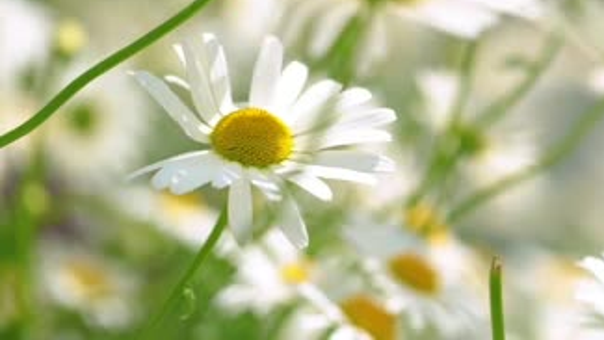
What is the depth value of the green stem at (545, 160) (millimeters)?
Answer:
Estimated at 489 millimeters.
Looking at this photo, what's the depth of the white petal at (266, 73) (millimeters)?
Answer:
Approximately 369 millimeters.
